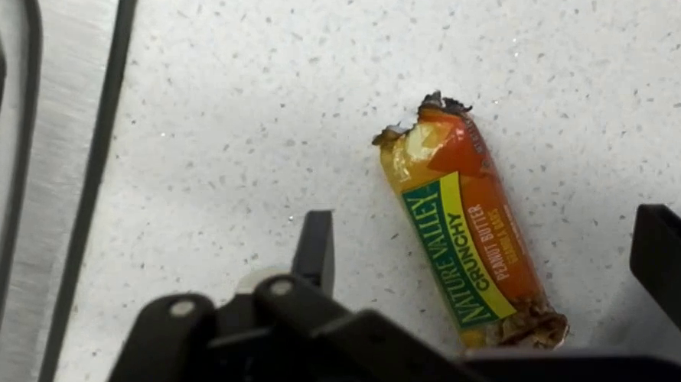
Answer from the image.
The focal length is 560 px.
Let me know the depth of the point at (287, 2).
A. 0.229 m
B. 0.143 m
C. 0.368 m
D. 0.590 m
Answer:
A
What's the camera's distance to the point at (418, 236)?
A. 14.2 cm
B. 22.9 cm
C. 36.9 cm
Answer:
B
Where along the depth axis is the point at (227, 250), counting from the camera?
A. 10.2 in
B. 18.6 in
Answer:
A
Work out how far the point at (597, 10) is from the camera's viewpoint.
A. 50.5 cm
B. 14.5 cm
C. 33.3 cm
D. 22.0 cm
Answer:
D
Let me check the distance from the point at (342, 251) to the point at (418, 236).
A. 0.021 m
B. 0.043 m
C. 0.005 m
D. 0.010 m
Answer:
B
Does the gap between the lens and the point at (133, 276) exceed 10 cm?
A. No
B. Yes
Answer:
B
